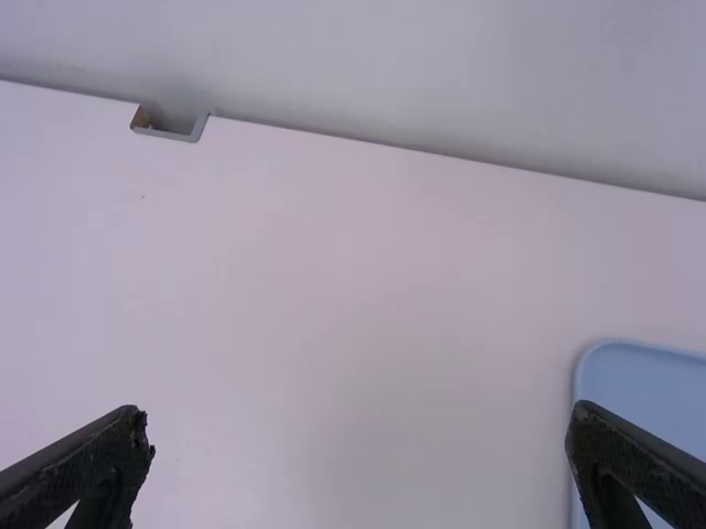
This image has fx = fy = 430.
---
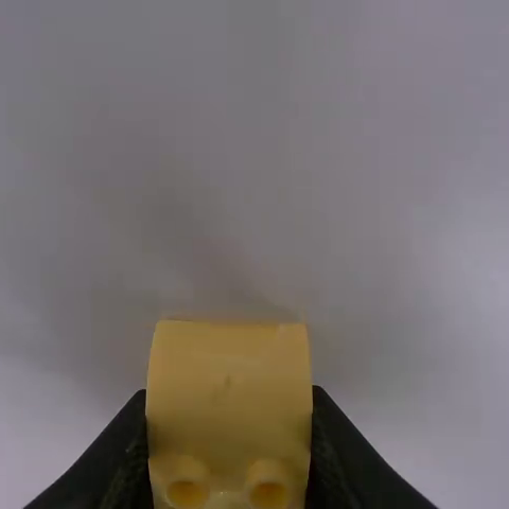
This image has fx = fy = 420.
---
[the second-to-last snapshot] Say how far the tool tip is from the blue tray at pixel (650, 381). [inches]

Approximately 11.8 inches.

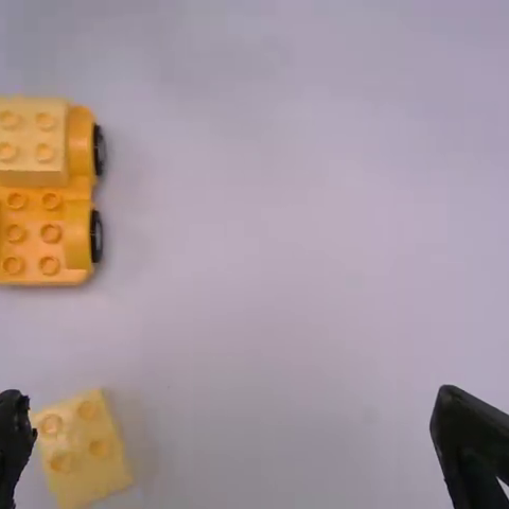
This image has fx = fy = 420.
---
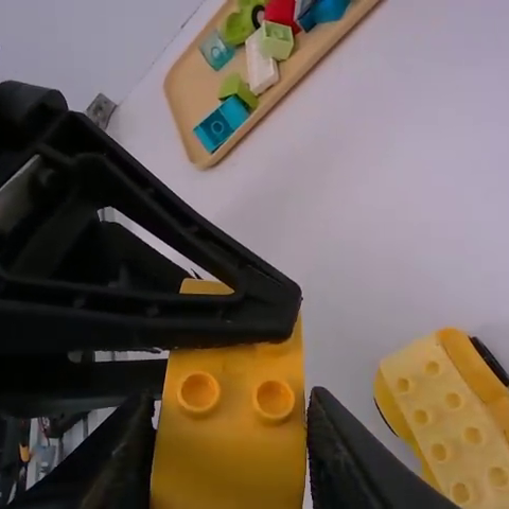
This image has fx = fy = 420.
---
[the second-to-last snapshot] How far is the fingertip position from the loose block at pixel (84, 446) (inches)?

I estimate 4.5 inches.

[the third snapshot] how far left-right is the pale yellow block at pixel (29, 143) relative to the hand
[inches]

Probably 3.6 inches to the left.

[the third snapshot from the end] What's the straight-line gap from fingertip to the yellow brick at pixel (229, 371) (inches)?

approx 0.8 inches

